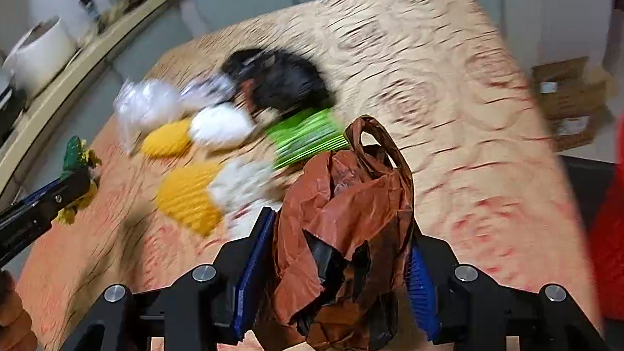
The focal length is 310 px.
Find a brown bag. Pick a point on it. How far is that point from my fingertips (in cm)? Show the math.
Where the fingertips would meet: at (338, 225), depth: about 12.9 cm
Brown bag: at (342, 239), depth: about 8.0 cm
Forward = object depth - fingertip depth = 8.0 - 12.9 = -4.9 cm
Right of the fingertips: about 0.1 cm
Down from the fingertips: about -1.0 cm
Total distance = sqrt(forward^2 + right^2 + down^2) = sqrt((-4.9)^2 + 0.1^2 + (-1.0)^2) = 5.0 cm
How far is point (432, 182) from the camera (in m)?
0.200
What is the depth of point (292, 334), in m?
0.091
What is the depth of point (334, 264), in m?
0.081
